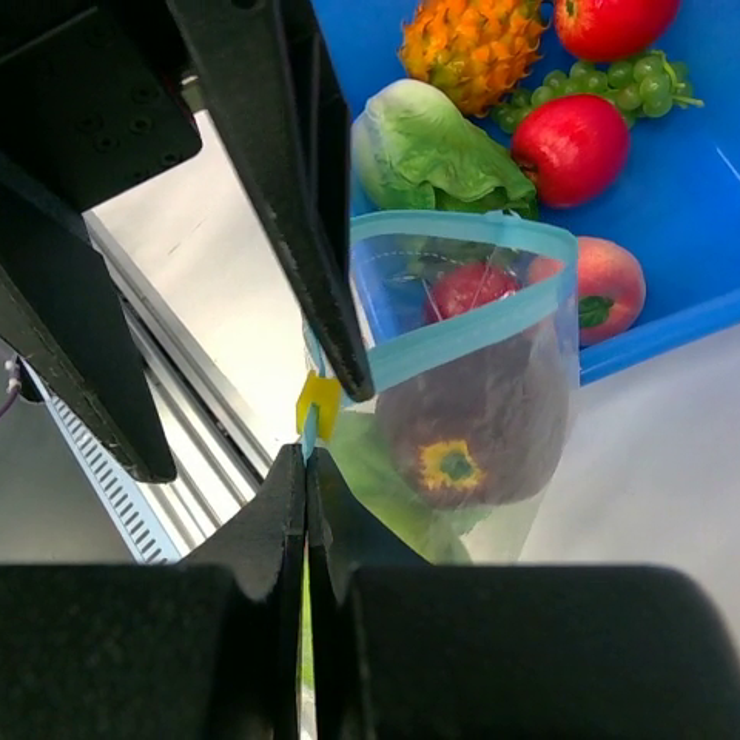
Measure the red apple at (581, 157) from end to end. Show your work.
Physical size ≈ 7.5 cm
Opposite edges: (547, 102), (602, 191)
Apparent size = sqrt((602 - 547)^2 + (191 - 102)^2) = 105 px
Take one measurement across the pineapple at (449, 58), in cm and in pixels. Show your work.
Physical size ≈ 10.9 cm
Opposite edges: (401, 58), (537, 58)
Apparent size = 537 - 401 = 136 px
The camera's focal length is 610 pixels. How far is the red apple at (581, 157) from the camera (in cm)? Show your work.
Depth = focal length * physical size / apparent size = 610 * 7.5 / 105 = 43.6 cm
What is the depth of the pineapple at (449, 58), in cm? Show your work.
Depth = focal length * physical size / apparent size = 610 * 10.9 / 136 = 48.9 cm
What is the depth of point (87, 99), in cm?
13.3
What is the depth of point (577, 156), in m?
0.419
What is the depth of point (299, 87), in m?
0.128
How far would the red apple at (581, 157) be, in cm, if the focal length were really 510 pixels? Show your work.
Depth = focal length * physical size / apparent size = 510 * 7.5 / 105 = 36.4 cm
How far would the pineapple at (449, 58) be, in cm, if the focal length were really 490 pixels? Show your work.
Depth = focal length * physical size / apparent size = 490 * 10.9 / 136 = 39.3 cm
